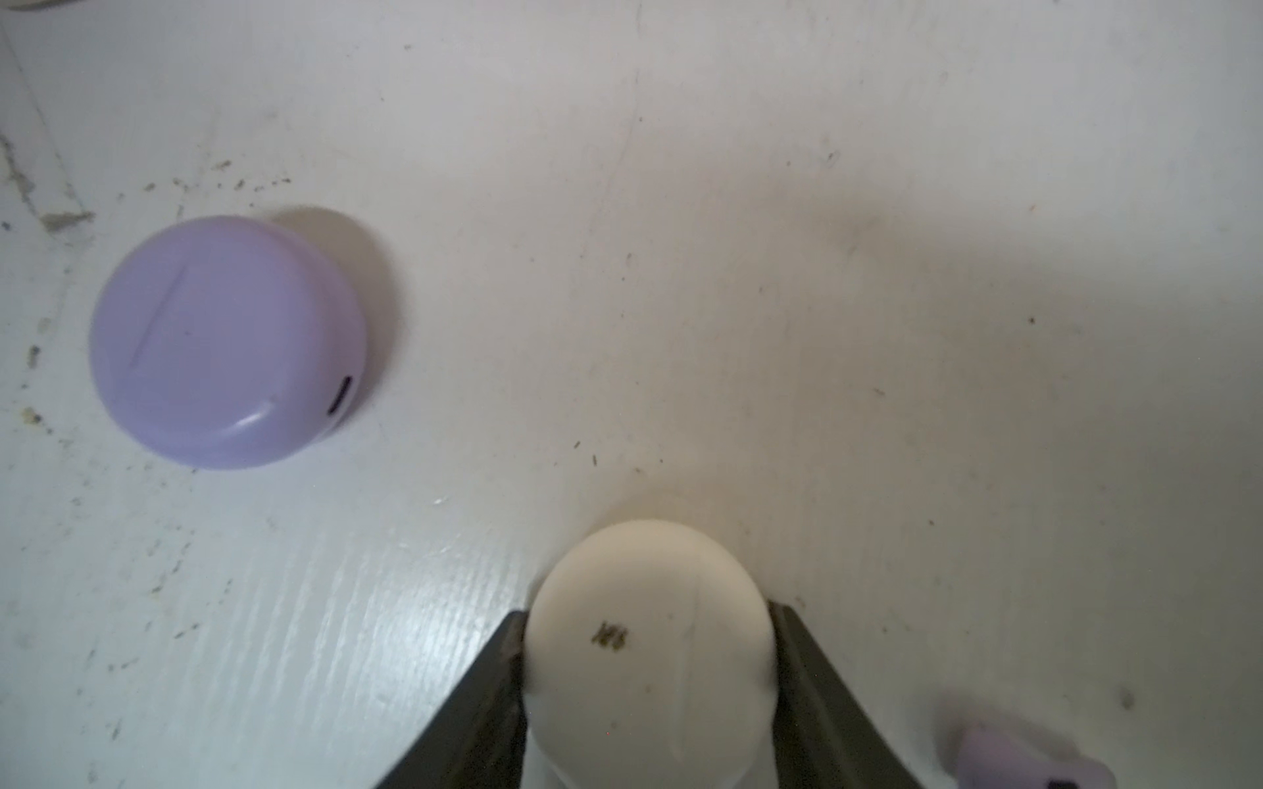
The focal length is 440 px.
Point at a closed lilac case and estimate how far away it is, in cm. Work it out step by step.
Pixel: (225, 342)
Edges: (228, 215), (228, 470)
Apparent span = 470 − 215 = 255 px
Physical span ≈ 4.8 cm
Depth = focal length × physical span ÷ apparent span = 440 × 4.8 ÷ 255 = 8.3 cm
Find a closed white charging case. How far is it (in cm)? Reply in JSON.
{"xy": [650, 655], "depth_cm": 7.9}
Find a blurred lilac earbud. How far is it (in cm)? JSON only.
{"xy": [1025, 761], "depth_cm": 8.9}
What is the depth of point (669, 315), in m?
0.105
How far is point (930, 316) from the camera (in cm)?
10.4
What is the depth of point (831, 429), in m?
0.102
